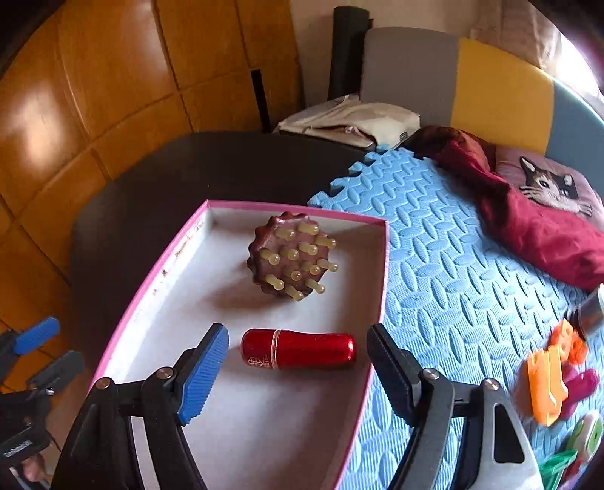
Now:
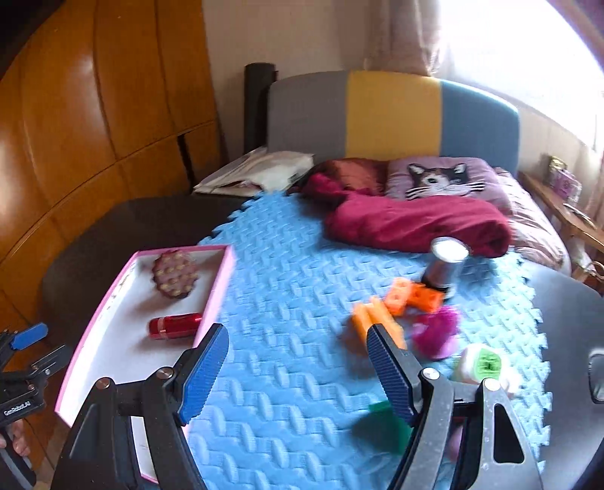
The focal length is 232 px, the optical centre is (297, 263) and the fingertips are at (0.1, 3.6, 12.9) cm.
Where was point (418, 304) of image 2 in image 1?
[573, 358]
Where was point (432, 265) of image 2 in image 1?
[586, 311]
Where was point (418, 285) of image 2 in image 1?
[575, 333]
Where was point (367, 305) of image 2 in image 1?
[547, 356]
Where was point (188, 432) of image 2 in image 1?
out of view
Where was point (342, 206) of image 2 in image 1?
[509, 201]
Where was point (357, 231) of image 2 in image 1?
[523, 239]
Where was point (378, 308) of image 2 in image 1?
[556, 363]
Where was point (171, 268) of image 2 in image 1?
[289, 244]
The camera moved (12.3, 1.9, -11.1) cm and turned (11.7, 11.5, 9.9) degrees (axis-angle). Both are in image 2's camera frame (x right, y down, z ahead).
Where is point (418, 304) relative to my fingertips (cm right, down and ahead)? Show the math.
Same point in image 1: (573, 358)
Lens distortion: too large to triangulate
Depth ≈ 22.8 cm
Right of the camera ≈ 13.3 cm
Down from the camera ≈ 4.5 cm
From the fingertips = (right, down, depth) - fingertips = (13.3, 4.5, 22.8) - (0.1, 3.6, 12.9) = (13.2, 0.9, 9.9) cm
Between the fingers? no
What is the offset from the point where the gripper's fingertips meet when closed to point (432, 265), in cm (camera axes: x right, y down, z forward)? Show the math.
Same point in image 1: (586, 311)
Lens distortion: too large to triangulate
Depth ≈ 23.4 cm
Right of the camera ≈ 15.5 cm
Down from the camera ≈ 0.2 cm
From the fingertips = (right, down, depth) - fingertips = (15.5, 0.2, 23.4) - (0.1, 3.6, 12.9) = (15.4, -3.4, 10.5) cm
Between the fingers? no
